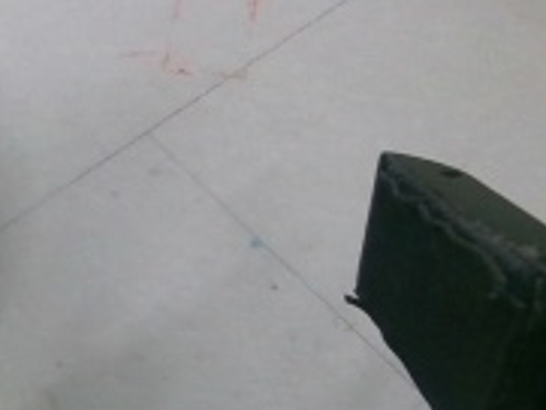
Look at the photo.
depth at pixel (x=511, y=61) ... 8.0 inches.
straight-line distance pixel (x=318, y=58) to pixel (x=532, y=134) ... 2.3 inches.
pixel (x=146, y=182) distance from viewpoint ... 6.5 inches.
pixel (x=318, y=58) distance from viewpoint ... 7.7 inches.
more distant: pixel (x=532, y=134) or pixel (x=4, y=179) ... Pixel (x=532, y=134).
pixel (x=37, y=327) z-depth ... 5.5 inches.
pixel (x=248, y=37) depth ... 7.8 inches.
